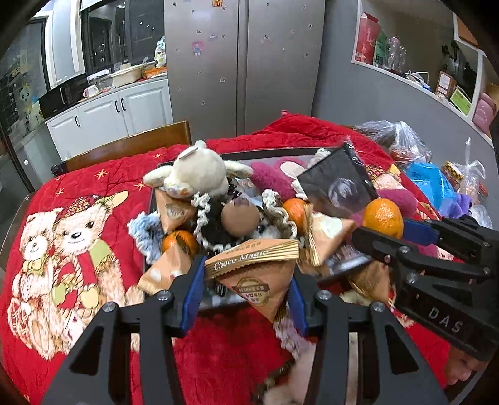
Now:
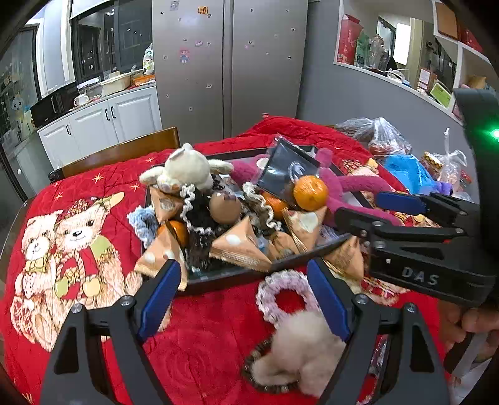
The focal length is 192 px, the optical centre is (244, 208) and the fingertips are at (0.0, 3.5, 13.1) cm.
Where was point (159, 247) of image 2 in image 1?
[167, 264]
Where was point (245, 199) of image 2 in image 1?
[265, 210]
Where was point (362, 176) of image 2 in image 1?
[391, 189]
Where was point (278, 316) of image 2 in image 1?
[297, 343]
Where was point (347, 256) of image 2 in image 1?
[374, 278]
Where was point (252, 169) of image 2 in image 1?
[274, 172]
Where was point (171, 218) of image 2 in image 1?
[179, 227]
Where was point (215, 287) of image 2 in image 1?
[228, 309]
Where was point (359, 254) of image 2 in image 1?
[386, 277]
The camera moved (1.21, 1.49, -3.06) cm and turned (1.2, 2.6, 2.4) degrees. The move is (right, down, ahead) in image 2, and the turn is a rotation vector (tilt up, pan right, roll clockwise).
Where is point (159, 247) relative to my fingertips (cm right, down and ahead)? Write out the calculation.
Same point in image 1: (167, 264)
Lens distortion: too large to triangulate
Depth: about 16.6 cm
Right of the camera: about -8.0 cm
Down from the camera: about 3.6 cm
From the fingertips = (right, down, depth) - fingertips = (-8.0, 3.6, 16.6) - (0.0, 3.5, 13.1) = (-8.0, 0.1, 3.5) cm
Would closing now pinch that exact spot? no
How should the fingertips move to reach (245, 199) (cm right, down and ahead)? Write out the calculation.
Same point in image 1: (265, 210)
Lens distortion: small
Without the rotation = (265, 210) rotated by (-1.2, -2.6, -2.4) degrees = (256, 213)
Shift in y = 213 - 199 = 14 px
Pixels from centre = 213 - 208 = 5 px
Depth = (focal length * move down - pixels from centre * move ahead) / shift = (192 * 1.49 - 5 * (-3.06)) / 14 = (286.08 - (-15.3)) / 14 = 301.38 / 14 = 21.5 cm
Right of the camera = (x - centre x) * depth / focal length = (245 - 244) * 21.5 / 192 = 0.1 cm
Down from the camera = (y - centre y) * depth / focal length = (199 - 208) * 21.5 / 192 = -1.0 cm
From the fingertips = (right, down, depth) - fingertips = (0.1, -1.0, 21.5) - (0.0, 3.5, 13.1) = (0.1, -4.5, 8.4) cm
Would closing now pinch that exact spot? no
